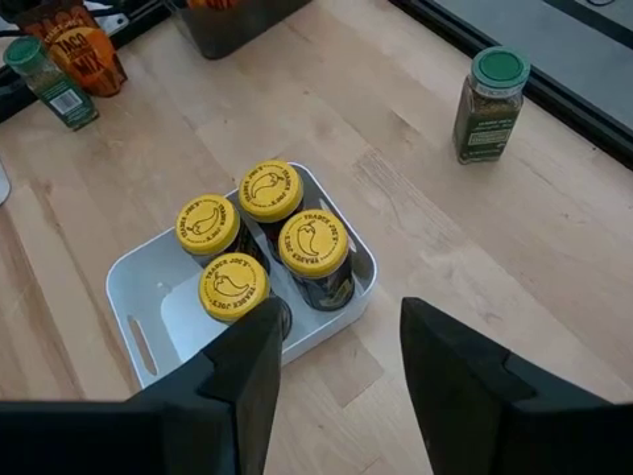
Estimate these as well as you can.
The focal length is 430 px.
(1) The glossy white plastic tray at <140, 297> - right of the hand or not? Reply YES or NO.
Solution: NO
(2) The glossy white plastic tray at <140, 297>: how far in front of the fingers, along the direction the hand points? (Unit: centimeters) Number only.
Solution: 25.0
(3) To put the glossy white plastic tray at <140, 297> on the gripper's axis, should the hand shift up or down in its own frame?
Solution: down
